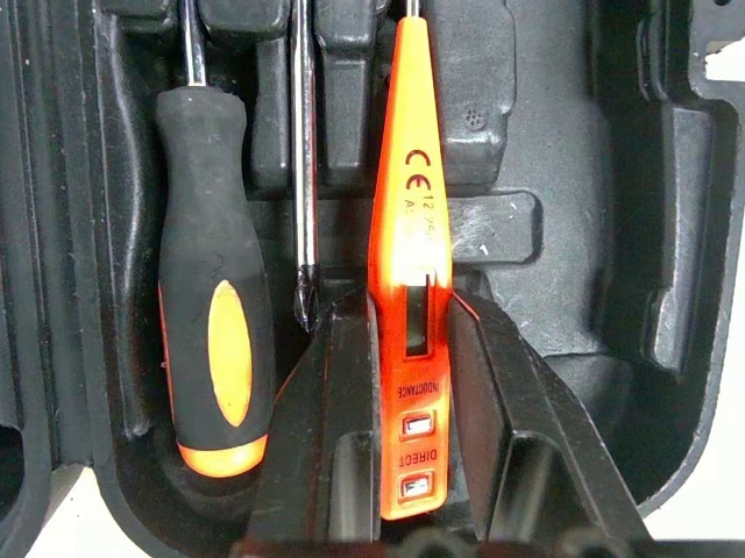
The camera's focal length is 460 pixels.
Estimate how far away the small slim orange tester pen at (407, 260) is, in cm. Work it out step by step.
Actual span ≈ 1.7 cm
Edges: (367, 260), (452, 260)
Span in the image = 452 - 367 = 85 px
Distance from the camera = focal length · actual span / span in the image = 460 · 1.7 / 85 = 9.2 cm
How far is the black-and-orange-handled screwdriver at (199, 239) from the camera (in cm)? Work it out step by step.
Actual span ≈ 1.8 cm
Edges: (162, 243), (255, 233)
Span in the image = √((255 - 162)² + (243 - 233)²) = 94 px
Distance from the camera = focal length · actual span / span in the image = 460 · 1.8 / 94 = 8.8 cm
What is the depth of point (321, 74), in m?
0.10
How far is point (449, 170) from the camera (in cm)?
10.1
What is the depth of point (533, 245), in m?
0.12
